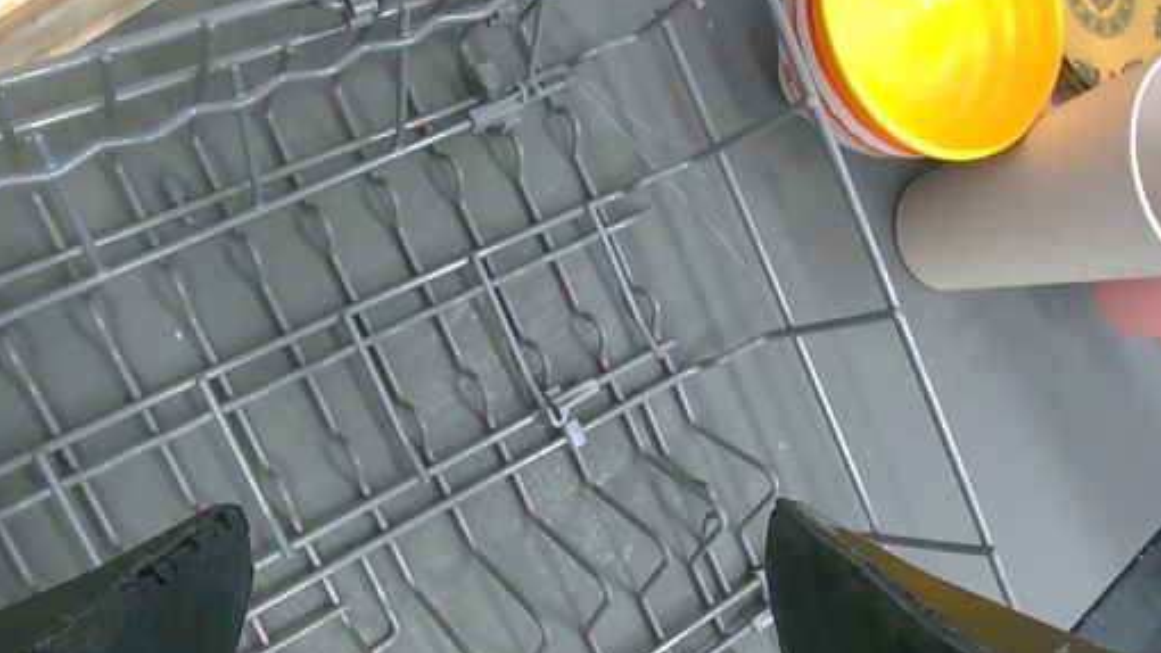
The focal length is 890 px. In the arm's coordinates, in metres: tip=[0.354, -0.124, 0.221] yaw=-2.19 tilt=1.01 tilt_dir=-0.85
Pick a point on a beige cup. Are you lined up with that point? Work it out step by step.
Beige cup: pixel (1102, 194)
Spot straight below the gripper: (328, 511)
Offset right in the image ≈ 0.274 m
Offset up in the image ≈ 0.119 m
Image right, in the arm's axes = (cos(yaw), sin(yaw)) = (cos(-2.19), sin(-2.19)) = (-0.580, -0.814)
Image up, in the arm's axes = (-sin(yaw), cos(yaw)) = (0.814, -0.580)
Move = offset right · image right + offset up · image up = 0.274 · (-0.580, -0.814) + 0.119 · (0.814, -0.580) = (-0.062, -0.292) m
Goal = tip + move = (0.354, -0.124) + (-0.062, -0.292) = (0.292, -0.416) m
Distance to move = √((-0.062)² + (-0.292)²) = 0.299 m
Lined up (within 0.02 m)? 0.299 ≥ 0.02, so no
